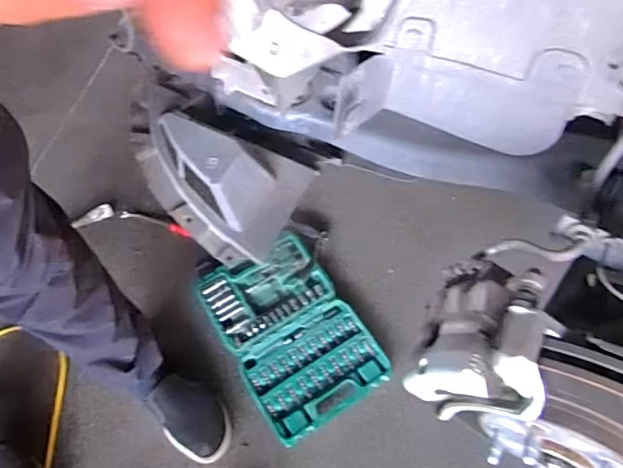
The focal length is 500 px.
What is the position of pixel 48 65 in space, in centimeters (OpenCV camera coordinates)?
(-75.3, -48.4, 142.6)

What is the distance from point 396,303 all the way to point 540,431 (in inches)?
22.37

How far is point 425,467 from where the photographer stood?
2.960ft

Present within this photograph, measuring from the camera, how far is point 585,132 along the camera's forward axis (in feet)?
2.696

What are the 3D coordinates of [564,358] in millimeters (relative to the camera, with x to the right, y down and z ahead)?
(234, 115, 460)

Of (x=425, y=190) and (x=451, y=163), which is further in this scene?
(x=425, y=190)

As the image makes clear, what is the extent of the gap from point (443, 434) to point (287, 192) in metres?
0.544

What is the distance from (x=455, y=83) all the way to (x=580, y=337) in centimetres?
37.4

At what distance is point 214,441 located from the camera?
2.965ft

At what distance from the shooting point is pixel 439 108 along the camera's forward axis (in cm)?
72.7

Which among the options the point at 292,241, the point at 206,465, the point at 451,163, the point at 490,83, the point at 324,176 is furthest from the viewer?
the point at 324,176

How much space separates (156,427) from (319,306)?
15.47 inches

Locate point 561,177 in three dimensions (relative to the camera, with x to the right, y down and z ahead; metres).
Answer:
(0.403, -0.091, 0.803)

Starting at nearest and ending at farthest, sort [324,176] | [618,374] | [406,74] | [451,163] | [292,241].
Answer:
[618,374] → [406,74] → [451,163] → [292,241] → [324,176]

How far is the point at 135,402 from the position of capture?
0.956 m

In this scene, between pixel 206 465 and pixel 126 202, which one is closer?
pixel 206 465

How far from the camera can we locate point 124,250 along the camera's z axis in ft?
3.776

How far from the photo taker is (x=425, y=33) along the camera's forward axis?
58.5 centimetres

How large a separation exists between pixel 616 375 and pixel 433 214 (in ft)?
2.528

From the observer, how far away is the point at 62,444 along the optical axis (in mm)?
914

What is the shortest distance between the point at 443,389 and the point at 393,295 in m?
0.572

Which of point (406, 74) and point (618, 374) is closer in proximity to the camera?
point (618, 374)

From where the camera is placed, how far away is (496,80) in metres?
0.613
